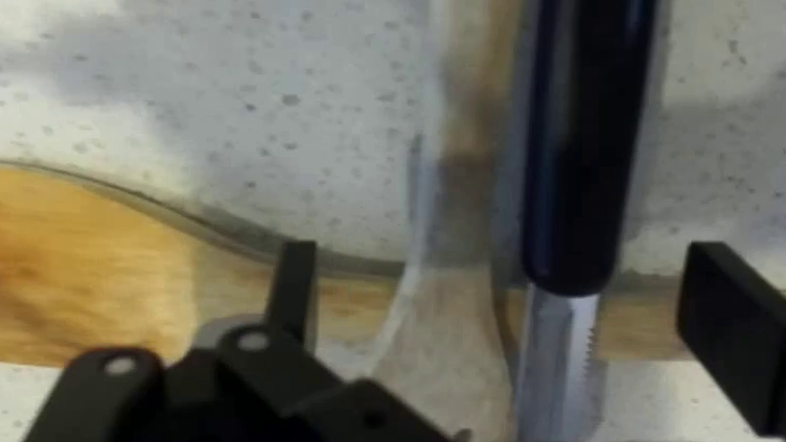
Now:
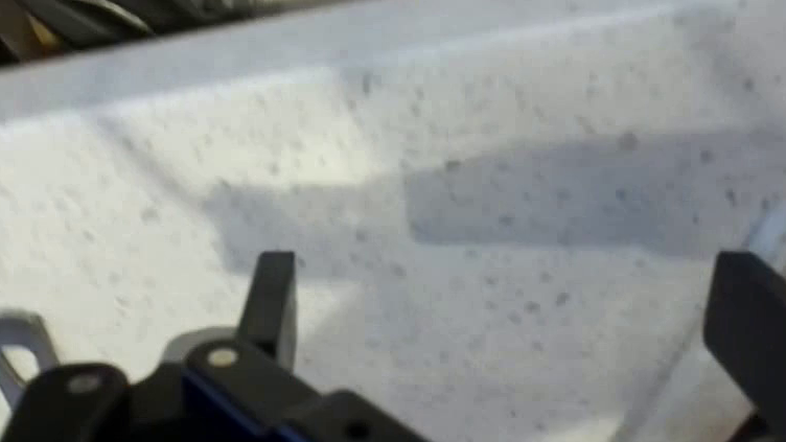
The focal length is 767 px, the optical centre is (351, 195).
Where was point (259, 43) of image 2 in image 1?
out of view
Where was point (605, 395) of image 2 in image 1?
out of view
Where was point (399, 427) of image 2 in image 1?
on the gripper
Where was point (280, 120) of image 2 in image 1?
out of view
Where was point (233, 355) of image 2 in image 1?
on the gripper
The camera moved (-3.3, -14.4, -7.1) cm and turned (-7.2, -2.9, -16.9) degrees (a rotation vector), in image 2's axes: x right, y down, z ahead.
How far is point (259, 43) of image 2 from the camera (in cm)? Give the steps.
Same point in image 1: out of view, so can't triangulate
Depth ≈ 19.2 cm
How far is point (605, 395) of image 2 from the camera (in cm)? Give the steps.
Same point in image 1: out of view, so can't triangulate
Depth ≈ 23.0 cm
